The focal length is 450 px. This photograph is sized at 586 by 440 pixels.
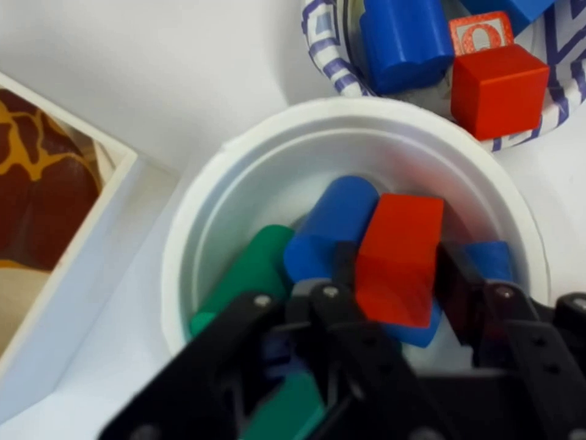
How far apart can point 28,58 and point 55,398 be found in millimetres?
180

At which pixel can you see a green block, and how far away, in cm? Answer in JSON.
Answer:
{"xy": [253, 268], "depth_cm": 17.8}

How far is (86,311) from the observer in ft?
0.717

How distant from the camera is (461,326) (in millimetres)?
144

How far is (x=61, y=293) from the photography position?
0.184 m

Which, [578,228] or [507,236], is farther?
[578,228]

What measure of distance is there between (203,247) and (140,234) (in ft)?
0.219

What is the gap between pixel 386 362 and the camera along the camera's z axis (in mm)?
90

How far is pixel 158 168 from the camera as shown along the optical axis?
205mm

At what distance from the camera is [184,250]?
6.58 inches

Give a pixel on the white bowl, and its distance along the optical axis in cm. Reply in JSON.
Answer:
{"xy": [358, 109], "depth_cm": 17.1}

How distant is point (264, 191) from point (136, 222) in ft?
0.214

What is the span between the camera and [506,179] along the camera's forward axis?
6.68 inches

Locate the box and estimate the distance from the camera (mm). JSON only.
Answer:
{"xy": [89, 274], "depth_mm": 198}

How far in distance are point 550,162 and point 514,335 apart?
17.6 centimetres

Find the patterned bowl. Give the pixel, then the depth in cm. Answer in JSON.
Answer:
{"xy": [580, 58], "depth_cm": 21.0}

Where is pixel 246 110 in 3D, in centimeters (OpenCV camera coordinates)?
(-2.5, -5.9, 24.2)

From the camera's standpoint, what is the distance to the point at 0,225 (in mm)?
204

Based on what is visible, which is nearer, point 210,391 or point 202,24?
point 210,391

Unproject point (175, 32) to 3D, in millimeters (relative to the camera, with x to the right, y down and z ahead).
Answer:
(-63, -101, 246)

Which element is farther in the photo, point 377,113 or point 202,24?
point 202,24
